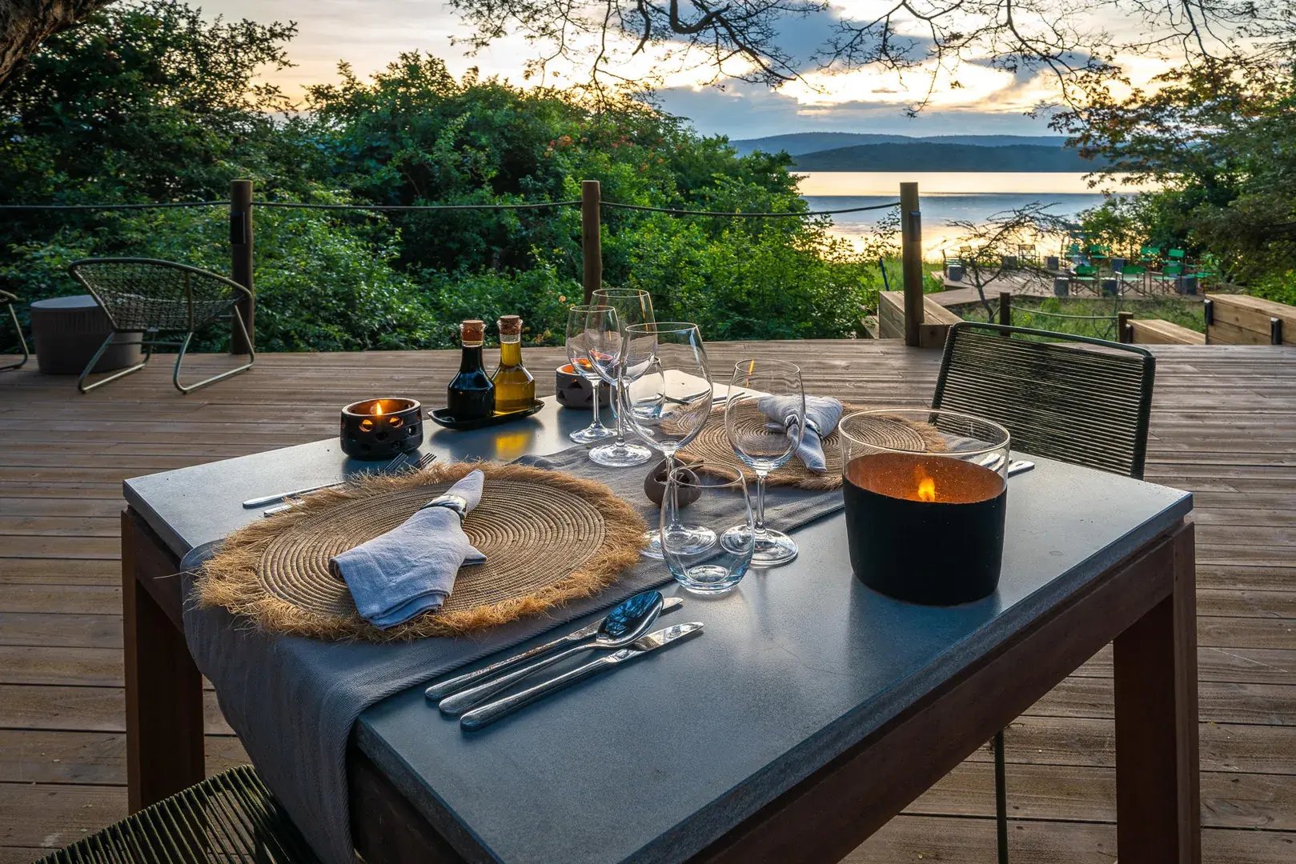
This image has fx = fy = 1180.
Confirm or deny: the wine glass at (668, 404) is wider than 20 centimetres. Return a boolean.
false
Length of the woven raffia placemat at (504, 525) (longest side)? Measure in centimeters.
It comes to about 37.8 centimetres.
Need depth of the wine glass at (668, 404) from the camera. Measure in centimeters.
Somewhere near 109.0 centimetres.
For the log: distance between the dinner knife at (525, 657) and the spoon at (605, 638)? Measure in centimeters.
6.1 centimetres or so.
